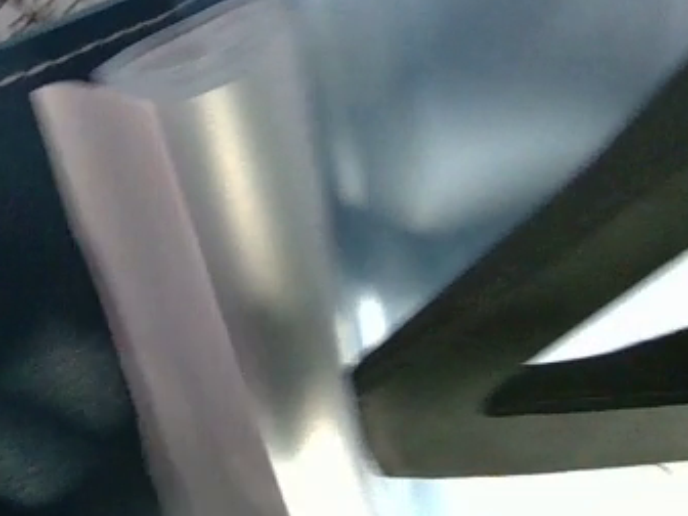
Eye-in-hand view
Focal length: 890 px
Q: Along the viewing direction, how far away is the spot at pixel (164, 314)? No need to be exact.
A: Its depth is about 10cm.
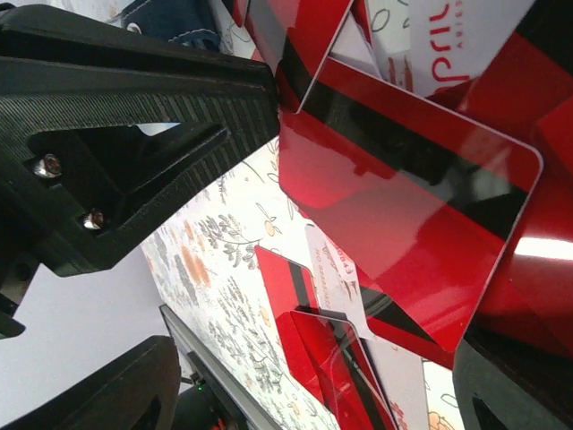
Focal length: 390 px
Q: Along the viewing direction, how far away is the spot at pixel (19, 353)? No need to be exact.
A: Its depth is about 65cm.
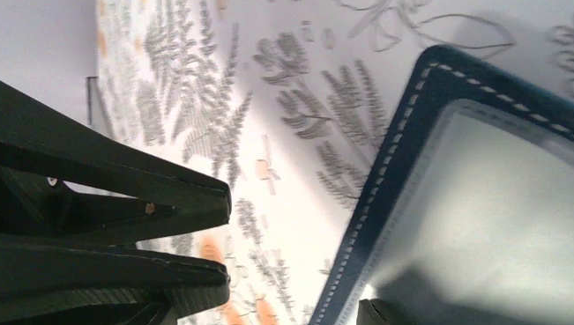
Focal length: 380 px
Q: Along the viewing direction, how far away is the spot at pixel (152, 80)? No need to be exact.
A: Its depth is about 26cm.
